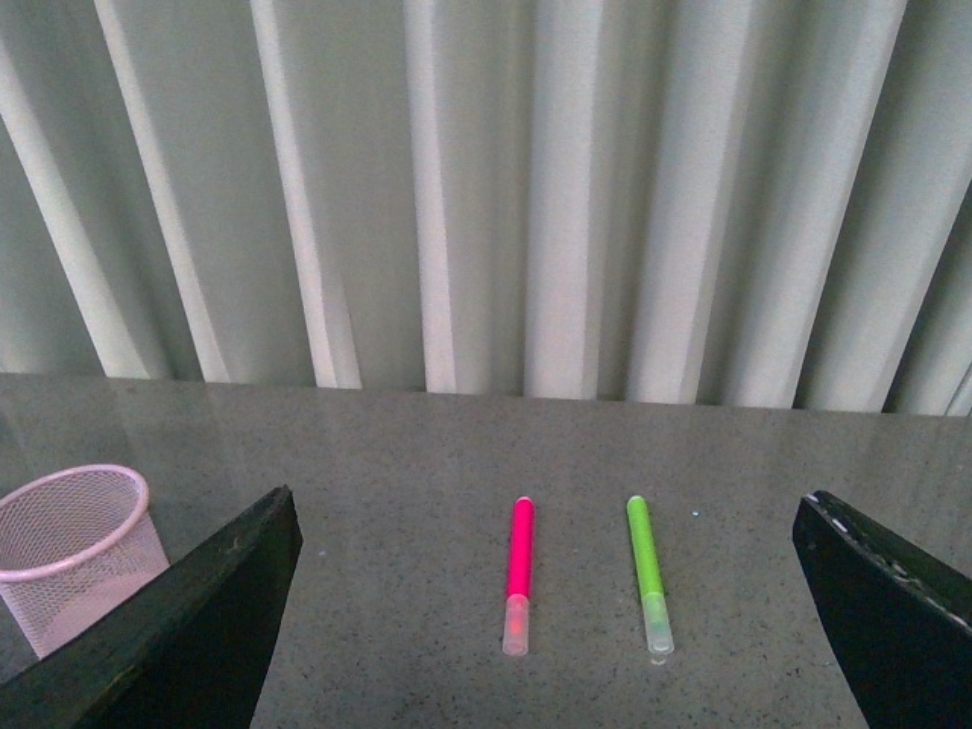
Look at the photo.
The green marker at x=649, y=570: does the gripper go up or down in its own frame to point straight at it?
Down.
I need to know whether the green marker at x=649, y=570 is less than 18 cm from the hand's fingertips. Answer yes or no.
No.
